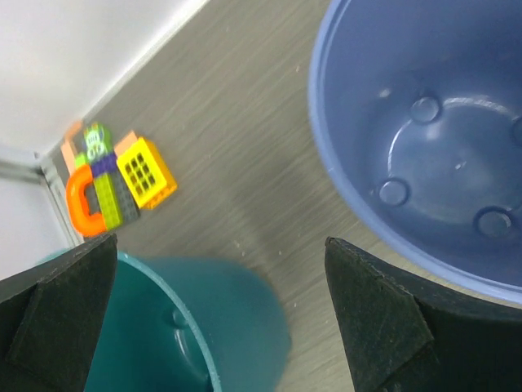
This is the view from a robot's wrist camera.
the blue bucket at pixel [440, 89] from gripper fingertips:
41.5 cm
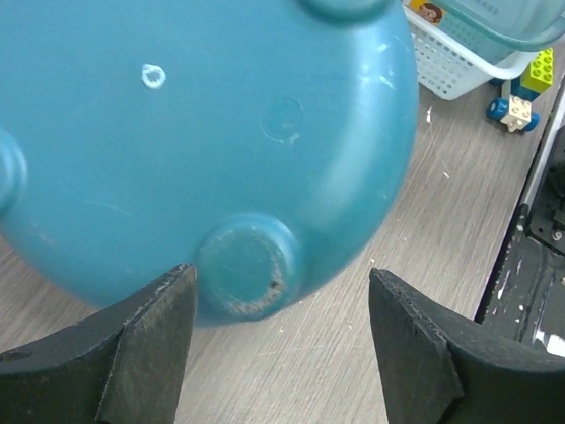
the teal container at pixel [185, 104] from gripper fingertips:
7.0 cm
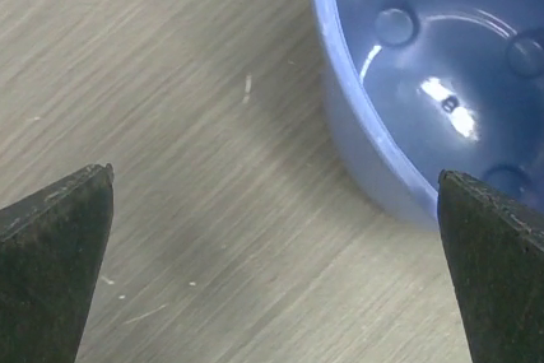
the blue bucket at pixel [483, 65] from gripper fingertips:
34.9 cm
